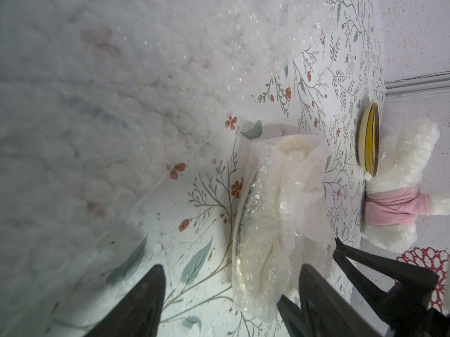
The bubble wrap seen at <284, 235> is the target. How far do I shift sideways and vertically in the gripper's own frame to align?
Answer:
It's 0.041 m to the right and 0.029 m down in the gripper's frame.
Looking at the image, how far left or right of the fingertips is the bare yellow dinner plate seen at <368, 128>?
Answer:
Should be 0.277 m to the right.
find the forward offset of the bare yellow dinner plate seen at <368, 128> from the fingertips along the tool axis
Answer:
Roughly 0.318 m ahead of the tips.
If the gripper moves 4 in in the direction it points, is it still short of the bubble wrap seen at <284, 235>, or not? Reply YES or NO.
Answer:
NO
